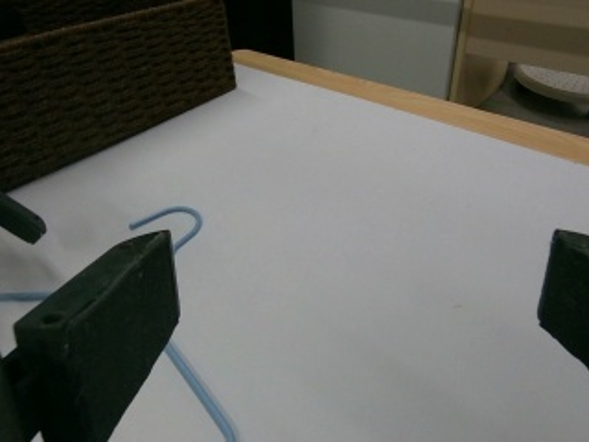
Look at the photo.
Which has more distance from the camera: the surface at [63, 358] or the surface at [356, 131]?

The surface at [356, 131]

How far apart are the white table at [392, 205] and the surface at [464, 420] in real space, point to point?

0.180 m

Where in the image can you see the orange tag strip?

No orange tag strip in view, so I can't say.

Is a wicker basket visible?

Yes

